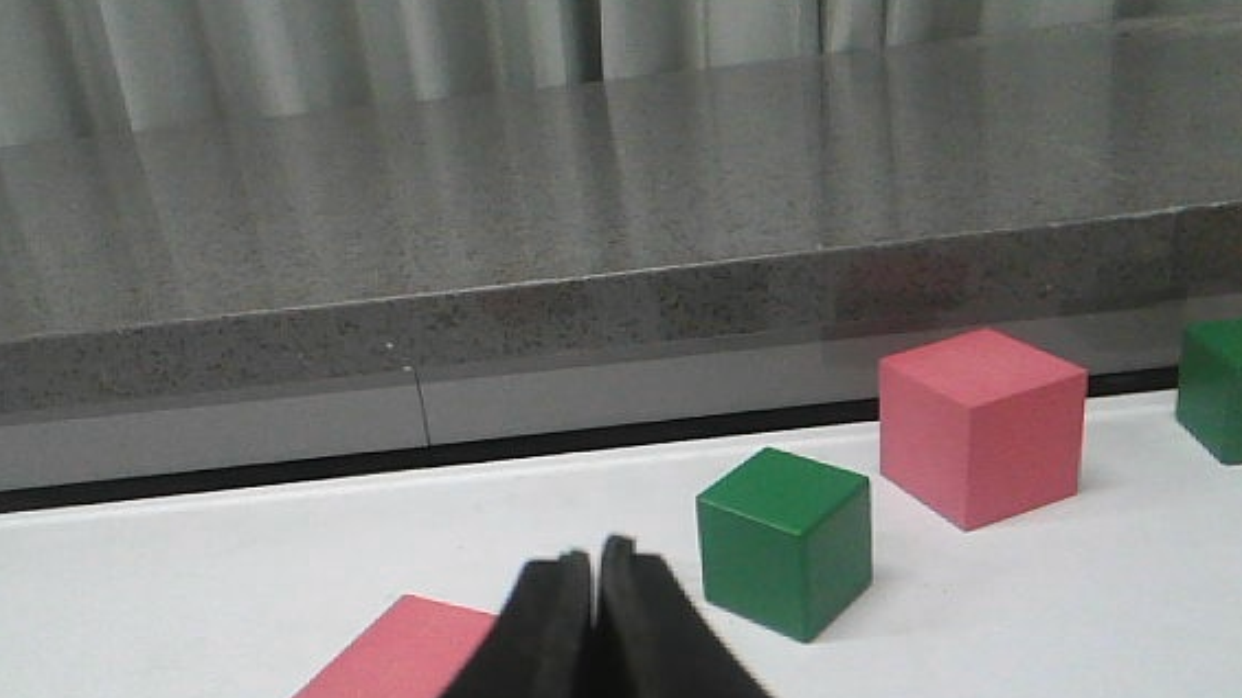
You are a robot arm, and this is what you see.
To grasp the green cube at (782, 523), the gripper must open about 6.5 cm.
